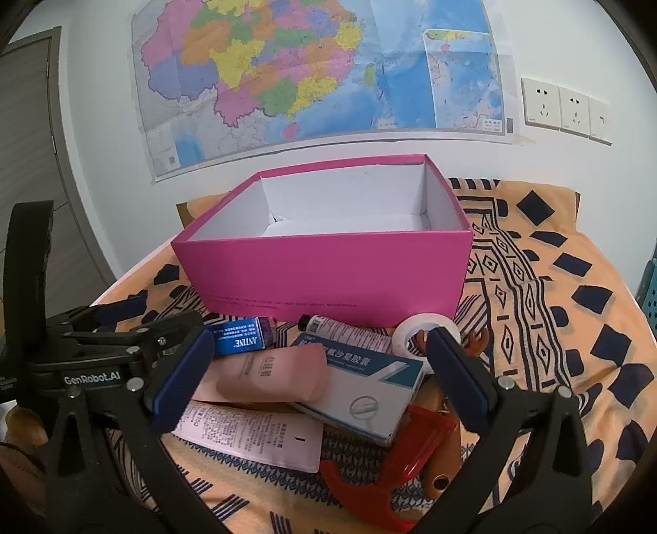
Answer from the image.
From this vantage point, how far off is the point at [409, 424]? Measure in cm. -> The point at [409, 424] sits 12.0 cm from the camera.
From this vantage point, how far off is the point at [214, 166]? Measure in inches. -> The point at [214, 166] lies at roughly 22.0 in from the camera.
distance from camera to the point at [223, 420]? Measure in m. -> From the lens, the point at [223, 420] is about 0.149 m away.
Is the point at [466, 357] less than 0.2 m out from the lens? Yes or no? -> yes
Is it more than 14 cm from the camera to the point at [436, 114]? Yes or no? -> yes
